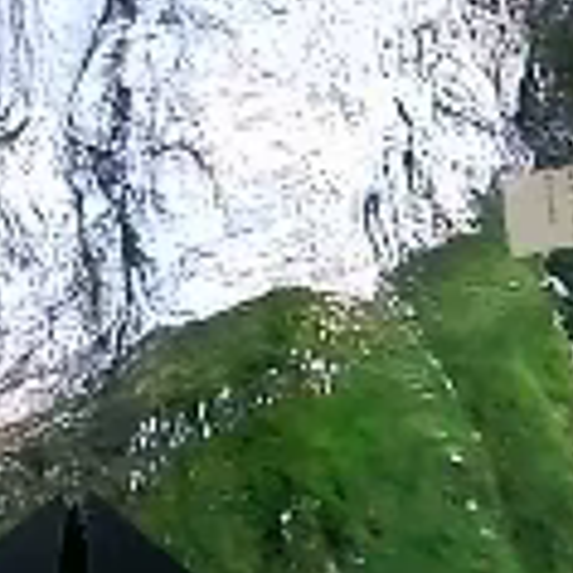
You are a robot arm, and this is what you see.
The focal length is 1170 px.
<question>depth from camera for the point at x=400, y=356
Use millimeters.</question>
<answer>424mm</answer>
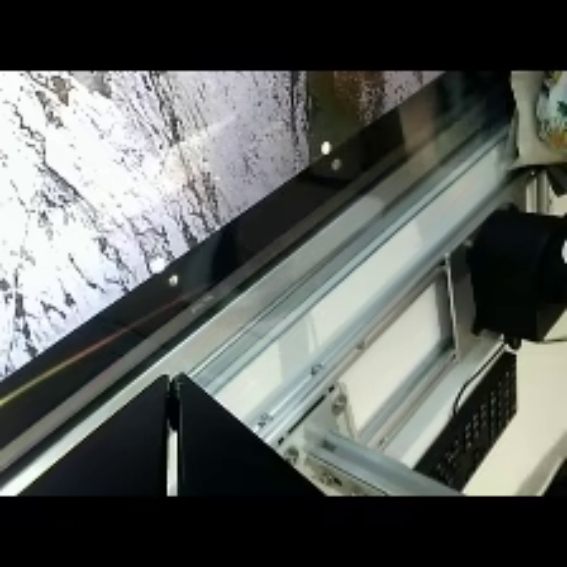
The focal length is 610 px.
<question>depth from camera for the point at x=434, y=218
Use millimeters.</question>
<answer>628mm</answer>
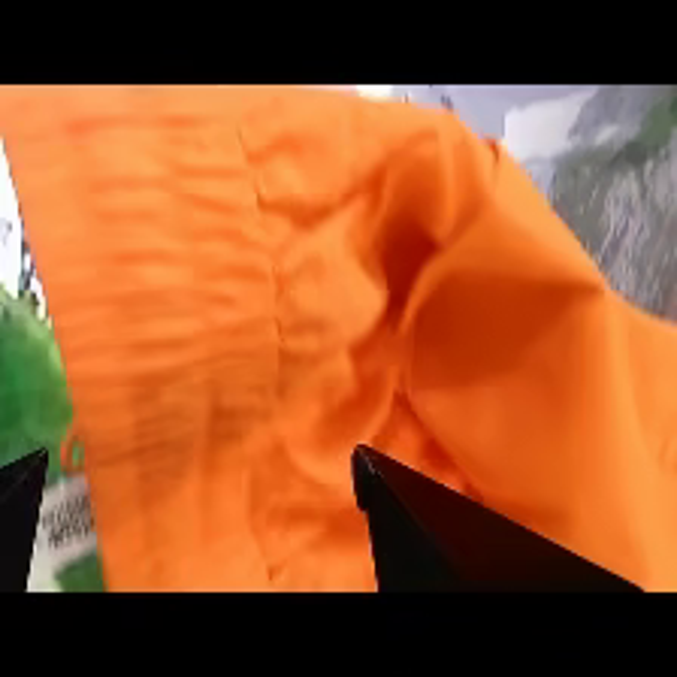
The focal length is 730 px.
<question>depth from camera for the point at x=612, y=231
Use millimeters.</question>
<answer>384mm</answer>
